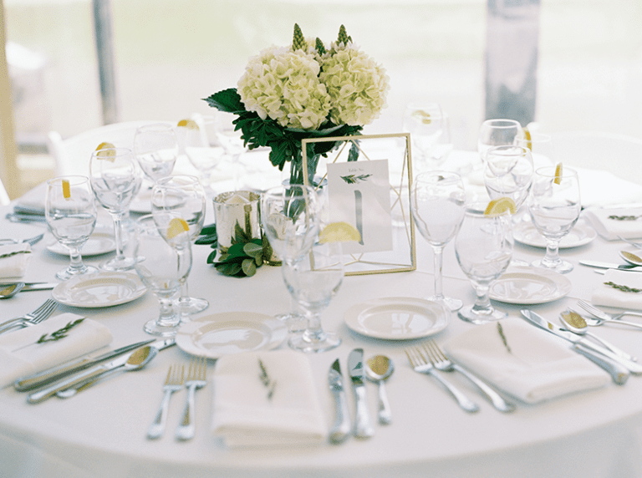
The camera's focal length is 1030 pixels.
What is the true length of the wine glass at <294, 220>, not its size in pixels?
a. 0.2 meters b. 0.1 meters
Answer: a. 0.2 meters
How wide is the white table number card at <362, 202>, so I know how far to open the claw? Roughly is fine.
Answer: 0.1 meters
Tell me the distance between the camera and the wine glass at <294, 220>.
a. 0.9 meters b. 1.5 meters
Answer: b. 1.5 meters
